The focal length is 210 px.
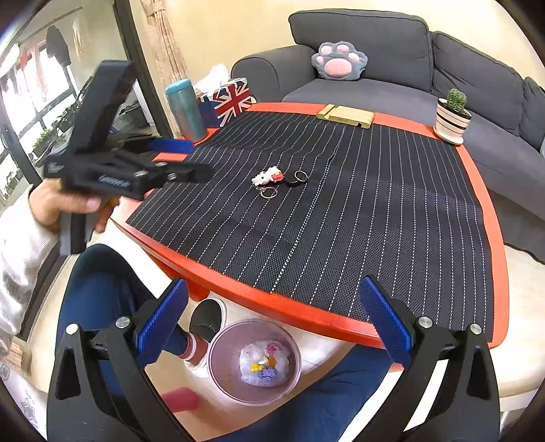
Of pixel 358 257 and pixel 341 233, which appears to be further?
pixel 341 233

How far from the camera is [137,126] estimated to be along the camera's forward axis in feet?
7.18

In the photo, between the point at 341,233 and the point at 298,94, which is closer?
the point at 341,233

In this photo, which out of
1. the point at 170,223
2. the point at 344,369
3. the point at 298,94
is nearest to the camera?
the point at 170,223

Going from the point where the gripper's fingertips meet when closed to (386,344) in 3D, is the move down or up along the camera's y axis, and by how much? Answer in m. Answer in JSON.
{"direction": "down", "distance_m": 0.019}

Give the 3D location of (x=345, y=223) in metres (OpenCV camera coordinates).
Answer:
(0.090, 0.003, 0.251)

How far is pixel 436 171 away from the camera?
287mm

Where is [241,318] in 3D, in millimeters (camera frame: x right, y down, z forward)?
(-103, 327, 646)

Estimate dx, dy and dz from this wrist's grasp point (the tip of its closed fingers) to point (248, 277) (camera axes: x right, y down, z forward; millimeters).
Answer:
(-27, 25, 93)

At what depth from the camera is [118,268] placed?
0.29m

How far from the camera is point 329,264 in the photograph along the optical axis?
0.22 m

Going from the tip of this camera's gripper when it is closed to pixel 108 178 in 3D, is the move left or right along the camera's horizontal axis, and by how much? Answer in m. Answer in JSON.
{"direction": "left", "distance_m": 0.124}

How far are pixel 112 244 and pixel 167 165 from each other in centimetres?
126.7

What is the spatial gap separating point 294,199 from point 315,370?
53.3 cm

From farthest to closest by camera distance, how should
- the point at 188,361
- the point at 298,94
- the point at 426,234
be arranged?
the point at 298,94
the point at 188,361
the point at 426,234

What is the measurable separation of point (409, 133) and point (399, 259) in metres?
0.35

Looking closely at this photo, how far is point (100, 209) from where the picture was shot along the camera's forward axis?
164mm

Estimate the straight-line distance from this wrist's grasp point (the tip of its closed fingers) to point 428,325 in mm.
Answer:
93

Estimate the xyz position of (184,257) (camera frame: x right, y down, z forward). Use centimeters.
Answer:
(-11.4, 4.8, 25.2)

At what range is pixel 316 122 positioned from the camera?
43.8cm

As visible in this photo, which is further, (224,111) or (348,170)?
(224,111)

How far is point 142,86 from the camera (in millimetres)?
1143

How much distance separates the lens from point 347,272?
20.9 centimetres

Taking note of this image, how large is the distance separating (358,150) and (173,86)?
41.2 centimetres

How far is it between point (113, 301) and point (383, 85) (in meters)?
1.24

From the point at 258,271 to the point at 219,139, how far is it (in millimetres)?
350

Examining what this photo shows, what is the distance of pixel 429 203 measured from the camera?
247 mm
